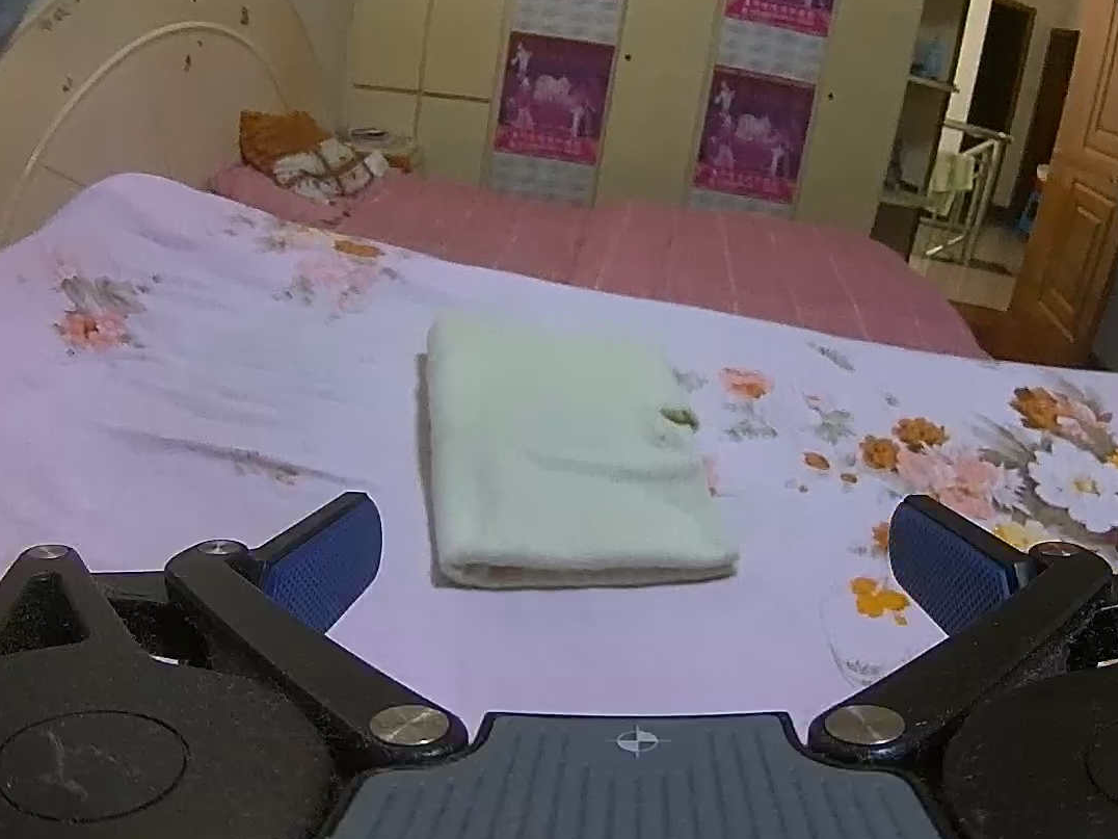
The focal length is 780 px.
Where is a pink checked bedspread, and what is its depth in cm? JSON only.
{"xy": [670, 262], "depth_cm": 192.2}
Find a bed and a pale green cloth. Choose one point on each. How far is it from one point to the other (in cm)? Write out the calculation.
Bed: at (120, 387), depth: about 51.1 cm
Pale green cloth: at (571, 449), depth: about 52.3 cm
Offset in the image plane: about 36.5 cm
Depth offset = 52.3 - 51.1 = 1.2 cm
Total distance = sqrt(offset in the image plane^2 + depth offset^2) = sqrt(36.5^2 + 1.2^2) = 36.5 cm
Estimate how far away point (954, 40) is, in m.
3.179
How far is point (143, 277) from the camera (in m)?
0.645
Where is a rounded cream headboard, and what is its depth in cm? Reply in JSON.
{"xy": [120, 85], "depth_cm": 131.1}
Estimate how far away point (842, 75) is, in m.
2.856
